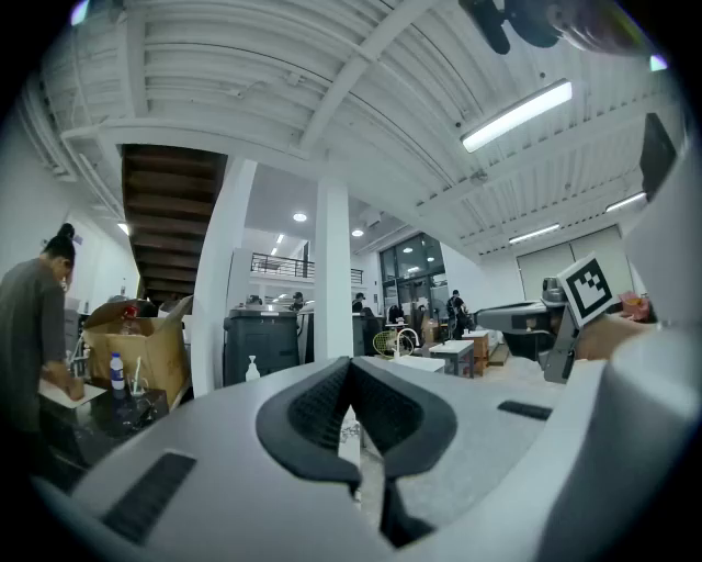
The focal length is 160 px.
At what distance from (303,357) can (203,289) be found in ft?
3.675

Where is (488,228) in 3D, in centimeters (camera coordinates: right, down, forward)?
(315.9, -114.6, 306.0)

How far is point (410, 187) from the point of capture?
202.3 cm

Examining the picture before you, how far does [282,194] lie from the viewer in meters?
4.720

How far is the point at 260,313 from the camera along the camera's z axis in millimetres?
1074

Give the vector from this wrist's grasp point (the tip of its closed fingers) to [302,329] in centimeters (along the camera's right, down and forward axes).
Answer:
(-51.4, 48.1, 154.1)

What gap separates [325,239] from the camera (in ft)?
4.083

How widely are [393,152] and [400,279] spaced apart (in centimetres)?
593.4

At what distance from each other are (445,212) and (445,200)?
2.002ft

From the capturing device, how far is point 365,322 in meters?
2.545

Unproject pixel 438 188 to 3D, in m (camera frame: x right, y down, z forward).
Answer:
(1.240, -1.285, 2.015)

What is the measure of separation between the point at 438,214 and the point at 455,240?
1.116 metres

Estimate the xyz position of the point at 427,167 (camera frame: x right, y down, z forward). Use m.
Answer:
(0.924, -1.347, 1.672)

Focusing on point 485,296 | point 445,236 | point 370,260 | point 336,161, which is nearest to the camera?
point 336,161

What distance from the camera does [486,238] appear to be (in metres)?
3.132

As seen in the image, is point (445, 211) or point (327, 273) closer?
point (327, 273)

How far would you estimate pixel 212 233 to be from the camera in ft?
3.079

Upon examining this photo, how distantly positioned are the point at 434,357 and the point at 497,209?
2.849 m

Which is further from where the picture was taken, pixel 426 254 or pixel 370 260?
pixel 370 260

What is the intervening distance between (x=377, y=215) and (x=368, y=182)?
449.7 cm

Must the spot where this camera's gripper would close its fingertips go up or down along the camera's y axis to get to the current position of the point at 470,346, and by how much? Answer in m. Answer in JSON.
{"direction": "down", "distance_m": 0.929}

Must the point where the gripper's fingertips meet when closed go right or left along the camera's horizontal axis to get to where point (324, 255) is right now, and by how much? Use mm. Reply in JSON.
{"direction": "left", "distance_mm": 210}

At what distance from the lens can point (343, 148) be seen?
57.14 inches

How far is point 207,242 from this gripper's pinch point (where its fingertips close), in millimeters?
1308

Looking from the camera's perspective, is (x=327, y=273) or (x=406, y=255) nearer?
(x=327, y=273)

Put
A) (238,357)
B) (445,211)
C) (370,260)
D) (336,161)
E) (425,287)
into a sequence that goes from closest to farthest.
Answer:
(238,357) < (336,161) < (445,211) < (425,287) < (370,260)

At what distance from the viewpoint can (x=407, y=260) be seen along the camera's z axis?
701.2cm
